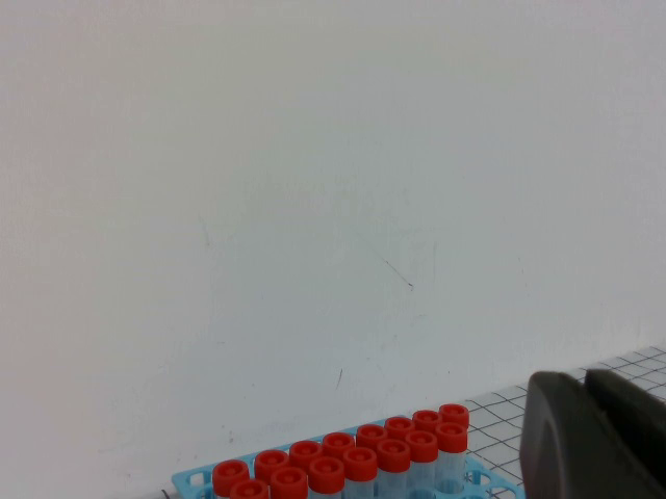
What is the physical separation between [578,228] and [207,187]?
1.882ft

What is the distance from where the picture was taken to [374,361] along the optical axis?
2.644 feet

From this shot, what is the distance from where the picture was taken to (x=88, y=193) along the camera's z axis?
598 millimetres

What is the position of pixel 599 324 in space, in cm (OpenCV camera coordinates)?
(42.2, 11.1, 102.0)

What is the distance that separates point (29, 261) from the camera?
0.583 meters

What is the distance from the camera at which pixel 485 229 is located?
0.857 metres

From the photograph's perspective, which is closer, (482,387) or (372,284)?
(372,284)

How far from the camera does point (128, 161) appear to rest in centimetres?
61.0

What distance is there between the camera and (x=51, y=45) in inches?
21.97

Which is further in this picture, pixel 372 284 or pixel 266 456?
pixel 372 284

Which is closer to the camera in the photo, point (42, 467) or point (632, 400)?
point (632, 400)

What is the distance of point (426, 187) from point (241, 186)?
9.67 inches

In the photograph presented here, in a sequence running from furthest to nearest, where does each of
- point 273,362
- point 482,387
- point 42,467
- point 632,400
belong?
point 482,387 → point 273,362 → point 42,467 → point 632,400

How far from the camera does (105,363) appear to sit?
636 mm

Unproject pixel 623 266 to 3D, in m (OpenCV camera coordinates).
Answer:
(0.459, 0.018, 1.018)

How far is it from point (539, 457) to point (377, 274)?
678 millimetres

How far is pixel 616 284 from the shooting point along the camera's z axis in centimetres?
101.8

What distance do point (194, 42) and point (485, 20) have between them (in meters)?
0.373

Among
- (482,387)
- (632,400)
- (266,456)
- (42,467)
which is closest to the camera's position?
(632,400)

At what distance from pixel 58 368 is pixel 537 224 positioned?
0.643 metres

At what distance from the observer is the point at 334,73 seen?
2.294 feet

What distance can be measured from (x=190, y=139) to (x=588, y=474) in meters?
0.602

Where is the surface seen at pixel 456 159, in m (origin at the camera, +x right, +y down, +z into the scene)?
(0.154, -0.123, 0.808)
